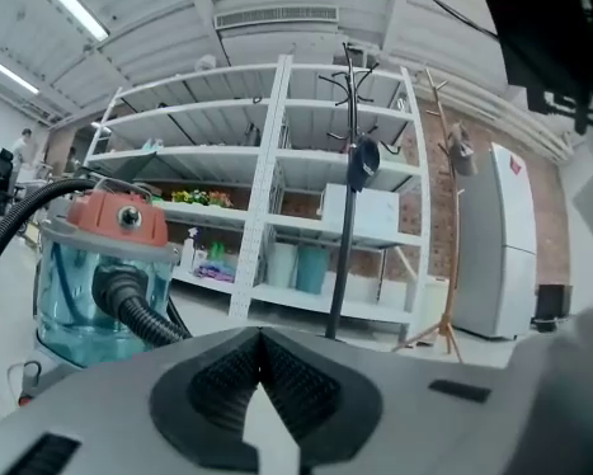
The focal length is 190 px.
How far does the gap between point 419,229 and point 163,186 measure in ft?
8.833

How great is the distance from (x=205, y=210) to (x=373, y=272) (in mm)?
1457

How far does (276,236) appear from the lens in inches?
66.71

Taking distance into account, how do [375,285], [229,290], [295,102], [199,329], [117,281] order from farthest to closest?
1. [375,285]
2. [295,102]
3. [229,290]
4. [199,329]
5. [117,281]

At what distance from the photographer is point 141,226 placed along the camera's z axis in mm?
275

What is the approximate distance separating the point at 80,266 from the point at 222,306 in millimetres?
1075

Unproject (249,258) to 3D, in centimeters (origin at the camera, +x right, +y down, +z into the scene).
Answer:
(-25.6, 11.8, 103.7)

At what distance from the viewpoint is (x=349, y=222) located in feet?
2.963

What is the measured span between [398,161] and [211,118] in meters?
1.490

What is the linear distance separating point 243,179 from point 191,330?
1.328m

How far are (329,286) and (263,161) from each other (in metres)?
1.119

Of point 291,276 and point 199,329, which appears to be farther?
point 291,276

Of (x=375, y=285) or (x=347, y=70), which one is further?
(x=375, y=285)

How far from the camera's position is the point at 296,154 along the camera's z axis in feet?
3.703

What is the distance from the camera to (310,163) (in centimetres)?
119.4

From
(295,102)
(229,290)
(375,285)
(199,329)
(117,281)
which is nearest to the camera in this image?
(117,281)

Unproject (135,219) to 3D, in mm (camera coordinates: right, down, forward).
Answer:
(-280, -31, 264)

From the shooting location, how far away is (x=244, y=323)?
38.06 inches

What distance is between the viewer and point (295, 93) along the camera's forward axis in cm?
156.0

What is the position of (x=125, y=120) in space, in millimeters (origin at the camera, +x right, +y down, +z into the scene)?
(-1646, -1182, 1242)

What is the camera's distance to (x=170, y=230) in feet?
5.696

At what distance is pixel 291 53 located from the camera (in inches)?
65.73

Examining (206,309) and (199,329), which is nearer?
(199,329)
